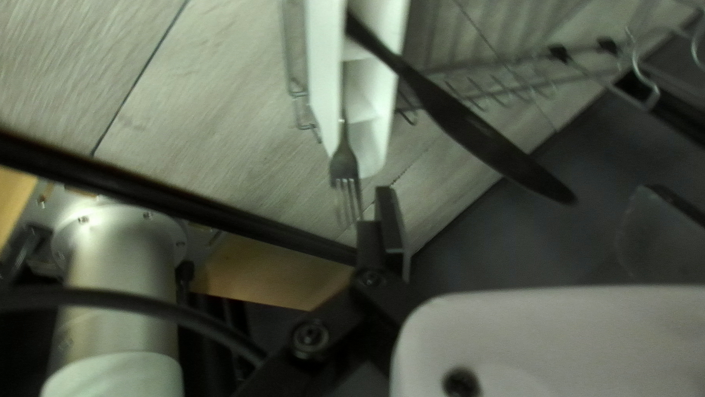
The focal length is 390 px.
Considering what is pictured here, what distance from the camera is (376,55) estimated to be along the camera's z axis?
0.858ft

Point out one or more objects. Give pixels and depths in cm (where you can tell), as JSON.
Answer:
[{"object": "smooth white caddy", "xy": [321, 66], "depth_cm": 29.1}, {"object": "slim dark knife", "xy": [470, 132]}]

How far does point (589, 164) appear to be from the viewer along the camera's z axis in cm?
56.2

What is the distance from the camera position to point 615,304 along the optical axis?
0.080 m

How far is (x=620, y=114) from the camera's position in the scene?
548mm

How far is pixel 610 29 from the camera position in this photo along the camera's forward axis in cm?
44.6

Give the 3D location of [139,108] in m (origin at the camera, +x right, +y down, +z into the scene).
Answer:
(-0.176, -0.074, 0.336)

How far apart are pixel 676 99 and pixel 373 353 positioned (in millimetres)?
594

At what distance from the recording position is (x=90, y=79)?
30.6 cm

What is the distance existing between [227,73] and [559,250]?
46.2 cm

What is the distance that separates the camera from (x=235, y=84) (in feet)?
1.140

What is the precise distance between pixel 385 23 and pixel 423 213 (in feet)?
1.205

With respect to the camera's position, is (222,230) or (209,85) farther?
(222,230)

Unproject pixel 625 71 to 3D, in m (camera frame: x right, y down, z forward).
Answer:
(0.349, -0.159, 0.502)

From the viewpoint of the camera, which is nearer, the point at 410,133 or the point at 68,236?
the point at 68,236

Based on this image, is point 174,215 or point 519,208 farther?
point 519,208

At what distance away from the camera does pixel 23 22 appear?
268 mm
